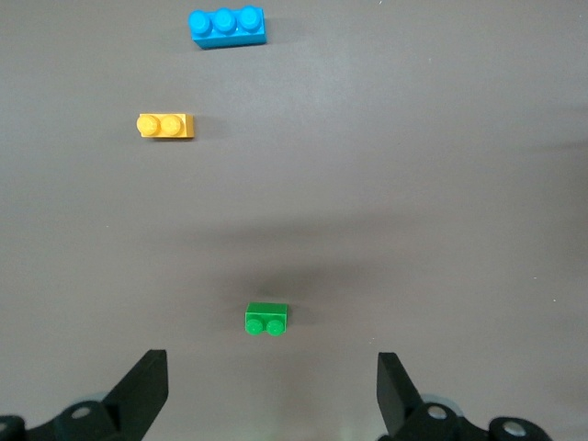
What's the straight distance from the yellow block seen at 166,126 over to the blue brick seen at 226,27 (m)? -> 0.146 m.
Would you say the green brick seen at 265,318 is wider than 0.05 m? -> Yep.
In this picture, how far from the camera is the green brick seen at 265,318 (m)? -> 0.537 m.
